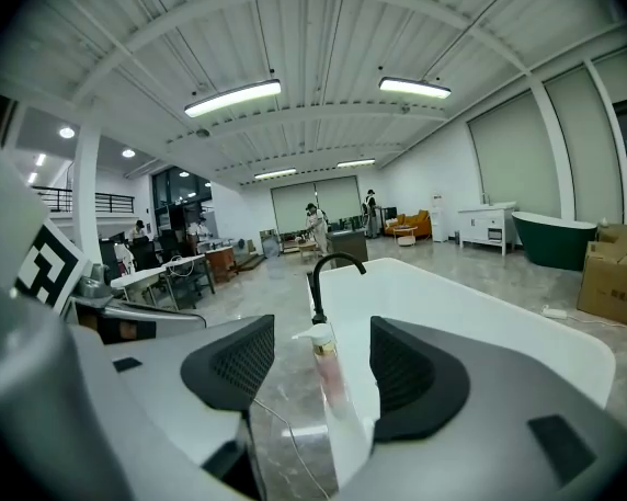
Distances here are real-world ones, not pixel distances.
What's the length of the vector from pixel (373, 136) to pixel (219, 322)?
~4.77m
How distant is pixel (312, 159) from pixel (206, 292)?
~4.24m
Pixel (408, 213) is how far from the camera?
~4.68m
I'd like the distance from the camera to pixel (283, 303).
~2.15m
